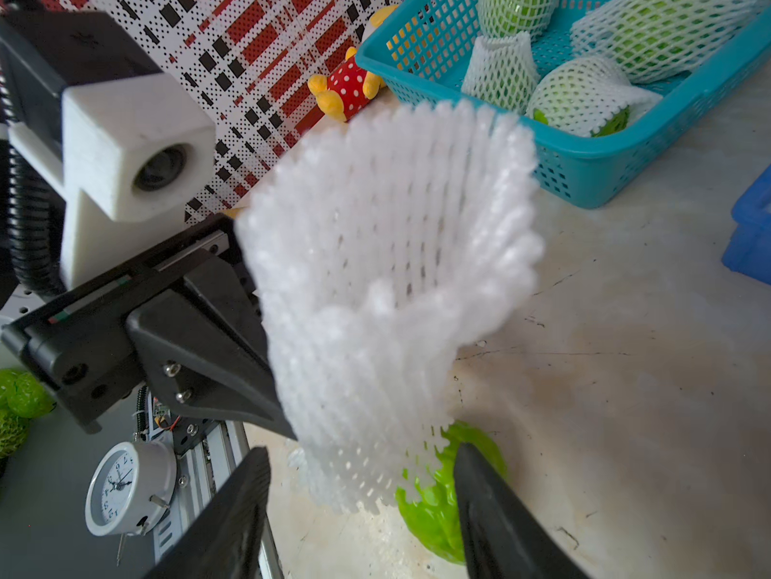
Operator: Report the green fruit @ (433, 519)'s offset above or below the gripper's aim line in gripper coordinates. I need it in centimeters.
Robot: 11.0 down
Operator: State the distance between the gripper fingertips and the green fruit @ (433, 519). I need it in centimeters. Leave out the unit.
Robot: 12.9
